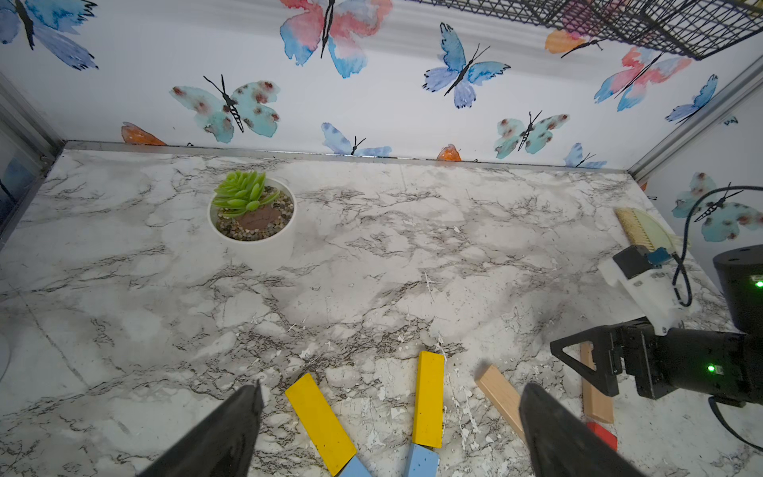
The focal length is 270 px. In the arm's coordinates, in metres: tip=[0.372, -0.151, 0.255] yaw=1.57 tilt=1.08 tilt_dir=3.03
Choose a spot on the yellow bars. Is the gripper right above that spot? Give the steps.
Yellow bars: pixel (320, 423)
Where the gripper would land: (339, 422)
Gap right in the image: about -0.019 m
Gap up in the image: about 0.000 m
Image right, in the arm's axes = (cos(yaw), sin(yaw)) = (cos(1.57), sin(1.57)) = (0.001, 1.000)
Image up, in the arm's axes = (-sin(yaw), cos(yaw)) = (-1.000, 0.001)
Move = gap right * image right + gap up * image up = -0.019 * (0.001, 1.000) + 0.000 * (-1.000, 0.001) = (0.000, -0.019) m
Goal = tip + move = (0.372, -0.151) + (0.000, -0.019) = (0.372, -0.170) m
Distance to move = sqrt(0.000^2 + (-0.019)^2) = 0.019 m
Lined up (within 0.02 m)? 0.019 < 0.02, so yes
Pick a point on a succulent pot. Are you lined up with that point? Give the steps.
Succulent pot: pixel (252, 214)
Where the gripper would land: (339, 422)
Gap right in the image: about -0.118 m
Gap up in the image: about 0.180 m
Image right, in the arm's axes = (cos(yaw), sin(yaw)) = (cos(1.57), sin(1.57)) = (0.001, 1.000)
Image up, in the arm's axes = (-sin(yaw), cos(yaw)) = (-1.000, 0.001)
Move = gap right * image right + gap up * image up = -0.118 * (0.001, 1.000) + 0.180 * (-1.000, 0.001) = (-0.180, -0.118) m
Goal = tip + move = (0.372, -0.151) + (-0.180, -0.118) = (0.192, -0.269) m
Distance to move = sqrt((-0.180)^2 + (-0.118)^2) = 0.215 m
Lined up (within 0.02 m)? 0.215 >= 0.02, so no
